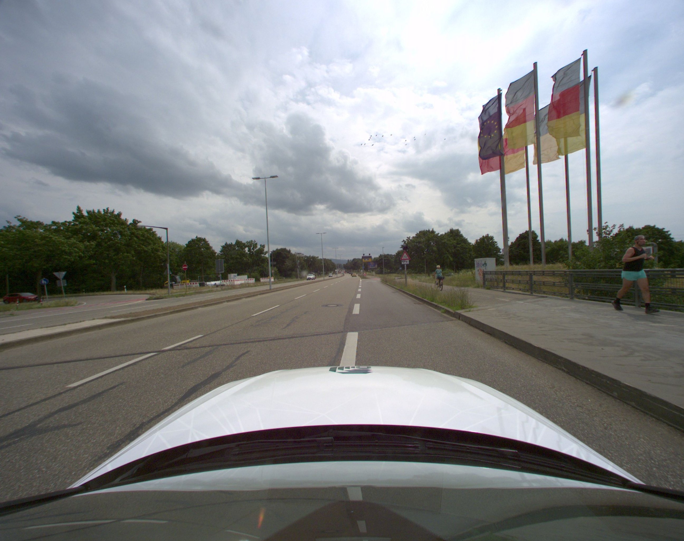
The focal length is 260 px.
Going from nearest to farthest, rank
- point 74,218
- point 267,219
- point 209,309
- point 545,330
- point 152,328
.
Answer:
point 545,330
point 152,328
point 209,309
point 267,219
point 74,218

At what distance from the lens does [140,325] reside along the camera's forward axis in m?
8.21

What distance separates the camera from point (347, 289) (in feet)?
78.1

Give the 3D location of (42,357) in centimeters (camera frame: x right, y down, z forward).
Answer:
(-590, 169, 496)

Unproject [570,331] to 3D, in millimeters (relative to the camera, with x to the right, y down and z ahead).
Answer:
(4506, 1241, 5152)

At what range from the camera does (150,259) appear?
4725 cm

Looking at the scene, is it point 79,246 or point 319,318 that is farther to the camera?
point 79,246

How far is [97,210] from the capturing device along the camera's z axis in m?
44.0

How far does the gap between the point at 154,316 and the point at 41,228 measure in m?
37.3

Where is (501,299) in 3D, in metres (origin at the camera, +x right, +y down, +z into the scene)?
(6.30, 1.23, 10.44)

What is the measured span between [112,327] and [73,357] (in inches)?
131

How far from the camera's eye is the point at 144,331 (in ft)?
23.4

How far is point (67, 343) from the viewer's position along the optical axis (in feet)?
20.0

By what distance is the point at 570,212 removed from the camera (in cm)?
2801

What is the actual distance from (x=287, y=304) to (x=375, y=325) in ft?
21.4

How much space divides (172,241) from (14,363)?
82597 mm

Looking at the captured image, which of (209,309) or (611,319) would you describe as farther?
(209,309)

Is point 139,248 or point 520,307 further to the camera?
point 139,248

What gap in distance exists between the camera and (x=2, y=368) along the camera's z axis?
4381mm

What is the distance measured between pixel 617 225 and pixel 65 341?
18.8 m

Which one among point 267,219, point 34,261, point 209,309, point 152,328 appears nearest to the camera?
point 152,328

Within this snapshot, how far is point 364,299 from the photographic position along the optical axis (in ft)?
46.3

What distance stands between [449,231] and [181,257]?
7565 cm
